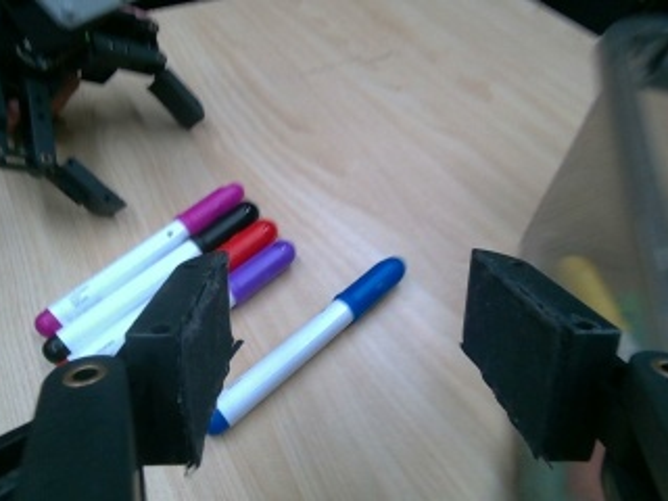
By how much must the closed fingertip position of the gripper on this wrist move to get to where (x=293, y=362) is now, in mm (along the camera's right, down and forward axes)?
(-22, 47, 103)

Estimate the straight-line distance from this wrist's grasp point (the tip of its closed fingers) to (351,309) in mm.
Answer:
126

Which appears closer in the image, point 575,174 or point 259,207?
point 575,174

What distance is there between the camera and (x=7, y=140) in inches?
8.81

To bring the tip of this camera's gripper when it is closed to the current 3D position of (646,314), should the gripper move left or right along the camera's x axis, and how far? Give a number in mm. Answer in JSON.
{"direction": "right", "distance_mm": 74}

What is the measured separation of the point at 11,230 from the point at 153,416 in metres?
0.250

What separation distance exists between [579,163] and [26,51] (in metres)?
0.285

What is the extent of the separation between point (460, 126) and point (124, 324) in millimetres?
282

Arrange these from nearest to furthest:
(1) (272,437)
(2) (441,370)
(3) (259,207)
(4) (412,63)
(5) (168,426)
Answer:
(5) (168,426)
(1) (272,437)
(2) (441,370)
(3) (259,207)
(4) (412,63)

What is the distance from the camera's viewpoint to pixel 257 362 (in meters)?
0.216

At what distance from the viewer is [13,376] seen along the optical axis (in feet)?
0.679

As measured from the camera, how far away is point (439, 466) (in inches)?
8.18

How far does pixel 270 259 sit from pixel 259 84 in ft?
0.618

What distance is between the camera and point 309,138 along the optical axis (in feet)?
1.096

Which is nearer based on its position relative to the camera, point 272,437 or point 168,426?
point 168,426

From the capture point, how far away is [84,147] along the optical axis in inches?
11.97

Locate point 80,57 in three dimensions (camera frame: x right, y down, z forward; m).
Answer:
(-0.152, -0.116, 0.262)

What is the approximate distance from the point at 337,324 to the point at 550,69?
1.137ft

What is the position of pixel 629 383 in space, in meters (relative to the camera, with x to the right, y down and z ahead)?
(0.043, 0.019, 0.068)

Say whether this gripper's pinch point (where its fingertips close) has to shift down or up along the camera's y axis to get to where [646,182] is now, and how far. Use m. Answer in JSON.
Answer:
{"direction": "up", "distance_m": 0.027}

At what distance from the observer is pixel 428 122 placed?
361 millimetres

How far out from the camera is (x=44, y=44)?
227 mm

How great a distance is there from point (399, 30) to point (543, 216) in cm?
27.8

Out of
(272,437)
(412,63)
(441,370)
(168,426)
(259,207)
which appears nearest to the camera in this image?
(168,426)

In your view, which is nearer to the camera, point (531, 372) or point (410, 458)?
point (531, 372)

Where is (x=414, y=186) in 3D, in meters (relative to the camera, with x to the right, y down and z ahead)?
(0.055, -0.044, 0.315)

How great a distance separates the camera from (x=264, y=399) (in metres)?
0.209
